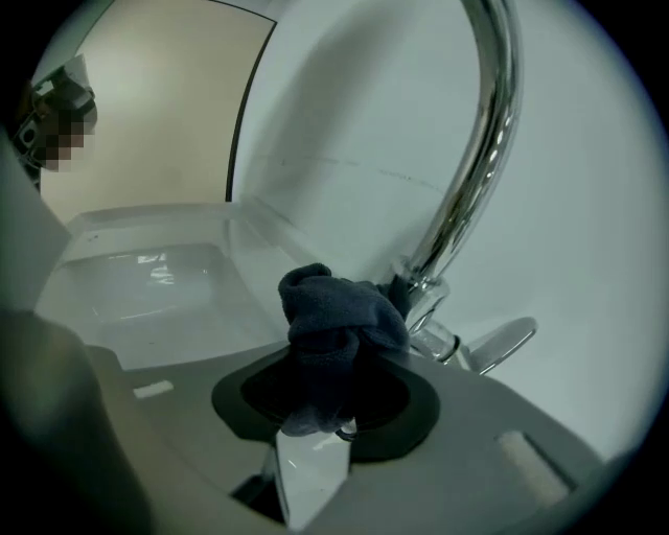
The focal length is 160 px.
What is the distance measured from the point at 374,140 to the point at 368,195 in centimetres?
7.4

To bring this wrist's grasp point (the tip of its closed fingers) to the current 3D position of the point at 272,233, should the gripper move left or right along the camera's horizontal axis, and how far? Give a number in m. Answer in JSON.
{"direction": "left", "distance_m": 0.120}

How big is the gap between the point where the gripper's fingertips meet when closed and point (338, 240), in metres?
0.153

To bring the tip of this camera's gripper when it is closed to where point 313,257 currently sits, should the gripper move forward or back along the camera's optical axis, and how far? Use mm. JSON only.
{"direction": "forward", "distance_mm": 157}

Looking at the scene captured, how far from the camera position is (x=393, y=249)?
0.173m

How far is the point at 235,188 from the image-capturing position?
1.770 ft

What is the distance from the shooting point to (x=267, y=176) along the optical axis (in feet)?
1.176

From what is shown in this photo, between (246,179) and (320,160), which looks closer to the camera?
(320,160)

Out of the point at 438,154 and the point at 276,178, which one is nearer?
the point at 438,154

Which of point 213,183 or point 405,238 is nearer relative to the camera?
point 405,238

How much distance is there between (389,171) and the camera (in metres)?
0.162

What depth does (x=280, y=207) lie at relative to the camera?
32.7 cm

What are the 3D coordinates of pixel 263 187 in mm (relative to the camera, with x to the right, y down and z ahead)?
(-173, -203, 373)

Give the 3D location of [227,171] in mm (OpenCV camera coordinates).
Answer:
(-441, -402, 553)

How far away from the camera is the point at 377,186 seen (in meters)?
0.175

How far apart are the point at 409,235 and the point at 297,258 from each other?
0.626ft

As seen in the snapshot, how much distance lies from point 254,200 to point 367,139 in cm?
35.4

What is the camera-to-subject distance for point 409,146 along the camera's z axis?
14.0 cm

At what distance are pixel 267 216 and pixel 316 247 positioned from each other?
7.07 inches

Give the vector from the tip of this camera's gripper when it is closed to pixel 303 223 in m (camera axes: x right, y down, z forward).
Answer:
(-0.041, -0.130, 0.175)

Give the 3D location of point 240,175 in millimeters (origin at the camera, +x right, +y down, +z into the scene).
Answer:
(-328, -332, 492)

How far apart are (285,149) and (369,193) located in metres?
0.247

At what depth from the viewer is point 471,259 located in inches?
4.58

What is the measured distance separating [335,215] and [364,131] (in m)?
0.127

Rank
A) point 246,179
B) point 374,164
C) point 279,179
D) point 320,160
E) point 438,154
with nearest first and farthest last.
point 438,154 → point 374,164 → point 320,160 → point 279,179 → point 246,179

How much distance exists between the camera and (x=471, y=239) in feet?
0.376

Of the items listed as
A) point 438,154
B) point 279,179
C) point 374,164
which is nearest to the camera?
point 438,154
